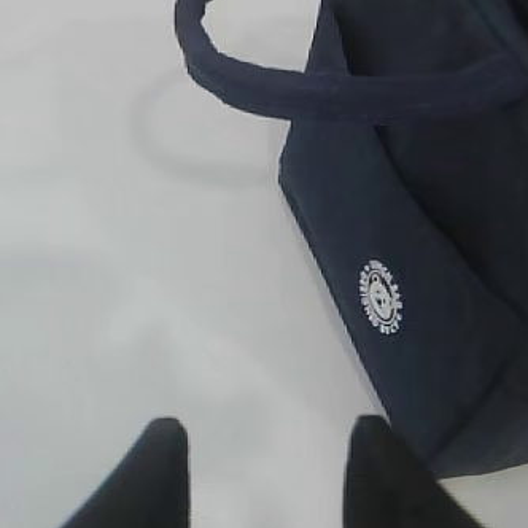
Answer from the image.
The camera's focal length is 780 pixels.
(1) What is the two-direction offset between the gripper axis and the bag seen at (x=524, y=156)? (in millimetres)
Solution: Correction is 87 millimeters right and 13 millimeters up.
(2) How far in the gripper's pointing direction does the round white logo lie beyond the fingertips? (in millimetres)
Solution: Roughly 230 millimeters ahead of the tips.
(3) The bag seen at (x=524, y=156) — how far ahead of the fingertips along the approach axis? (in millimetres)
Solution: Looks like 158 millimeters.
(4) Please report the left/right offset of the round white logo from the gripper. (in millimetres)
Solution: Maybe 54 millimeters right.
